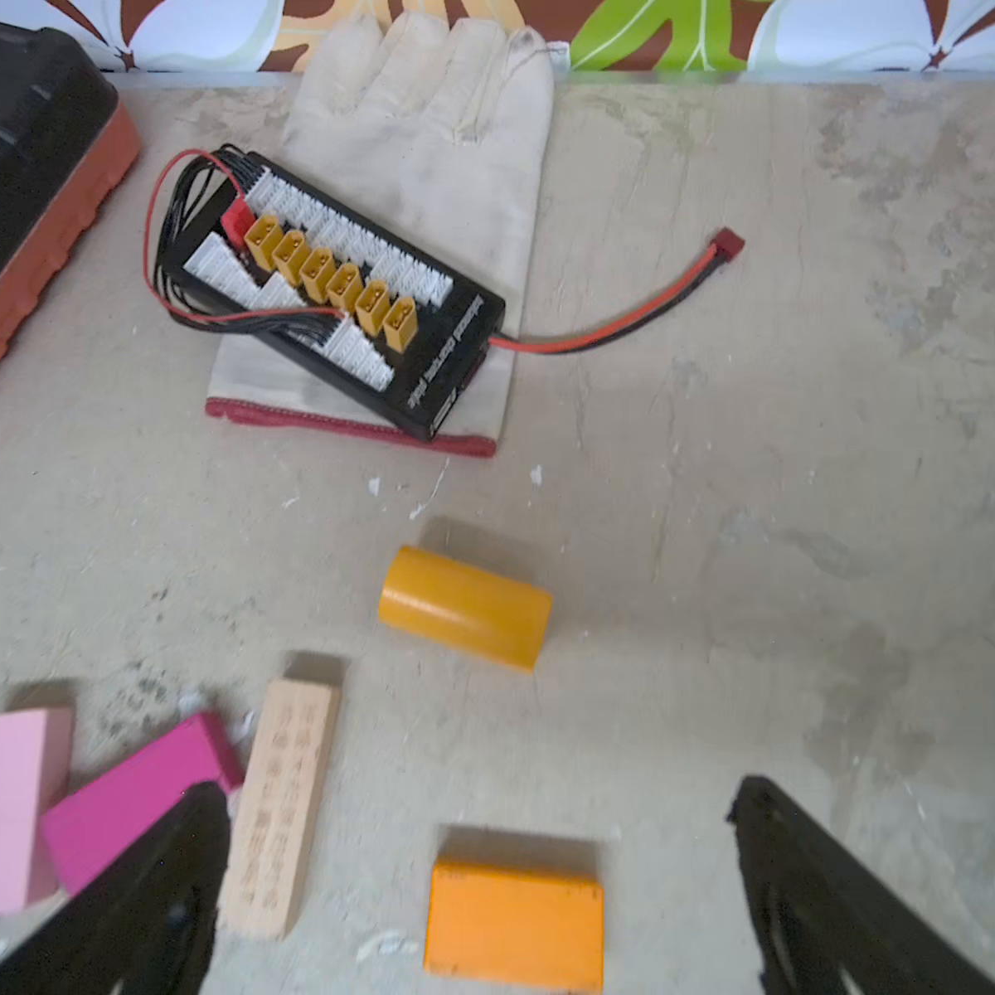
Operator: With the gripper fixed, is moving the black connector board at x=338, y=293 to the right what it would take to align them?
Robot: Yep
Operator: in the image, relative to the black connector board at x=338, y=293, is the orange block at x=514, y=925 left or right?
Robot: Right
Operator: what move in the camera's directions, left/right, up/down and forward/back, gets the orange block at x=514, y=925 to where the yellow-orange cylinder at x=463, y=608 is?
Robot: 0.017 m left, 0.094 m up, 0.017 m forward
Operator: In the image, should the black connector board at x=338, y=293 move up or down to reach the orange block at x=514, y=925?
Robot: Down
